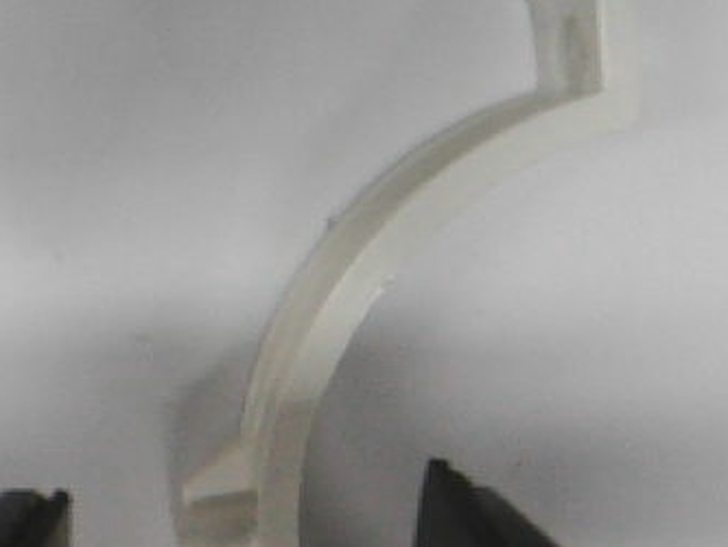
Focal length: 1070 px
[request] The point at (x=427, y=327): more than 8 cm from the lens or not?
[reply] Yep
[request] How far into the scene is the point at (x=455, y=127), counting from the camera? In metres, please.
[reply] 0.171 m
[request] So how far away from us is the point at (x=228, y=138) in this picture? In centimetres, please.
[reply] 16.4 cm
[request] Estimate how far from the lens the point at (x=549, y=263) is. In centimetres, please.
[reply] 18.2 cm
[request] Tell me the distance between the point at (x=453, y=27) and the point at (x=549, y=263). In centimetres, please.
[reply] 4.2 cm
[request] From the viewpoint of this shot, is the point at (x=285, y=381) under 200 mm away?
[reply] Yep
